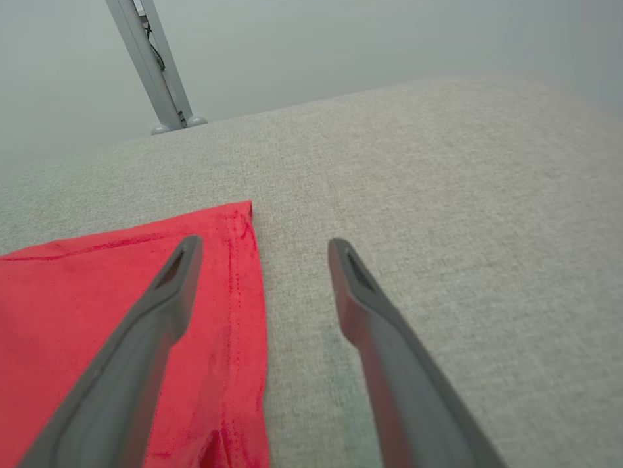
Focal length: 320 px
**Which one is closer to the lens, point (282, 277) or point (324, 96), in this image?**
point (282, 277)

**Give me the range from the camera to the garment at pixel (15, 338). (Unit: metres)**
about 0.143 m

**What distance is there between the garment at pixel (15, 338) and point (225, 164) in metres?**
about 0.169 m

**Seen from the camera, which is farther off, point (248, 328) or point (140, 357)?**
point (248, 328)

**Determine whether point (225, 164) or point (486, 88) is closer to the camera.**
point (225, 164)

